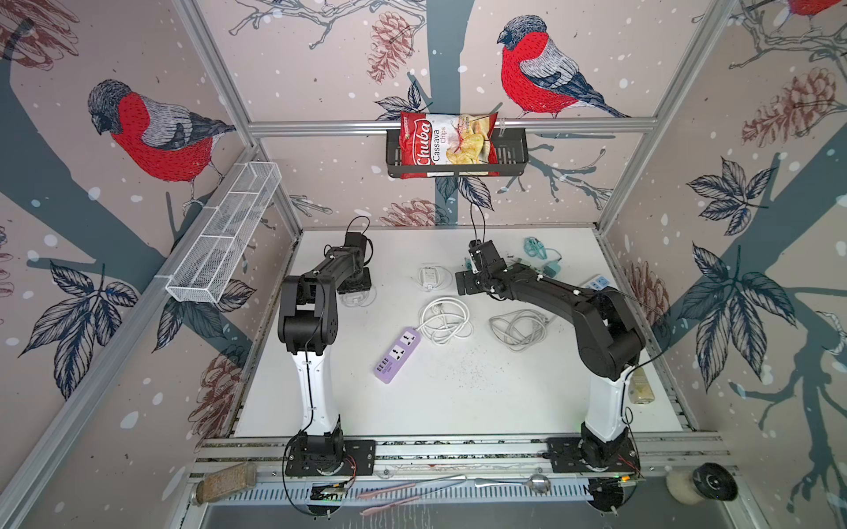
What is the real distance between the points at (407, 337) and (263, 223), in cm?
62.0
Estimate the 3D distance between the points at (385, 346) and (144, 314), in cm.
53.8
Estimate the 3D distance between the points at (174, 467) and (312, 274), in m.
0.527
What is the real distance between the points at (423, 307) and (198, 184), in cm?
67.3
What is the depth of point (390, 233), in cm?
127.2
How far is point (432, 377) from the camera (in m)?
0.869
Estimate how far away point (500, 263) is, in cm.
78.2
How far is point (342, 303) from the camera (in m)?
1.030
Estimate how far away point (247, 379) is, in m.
0.920
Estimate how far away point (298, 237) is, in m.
1.280
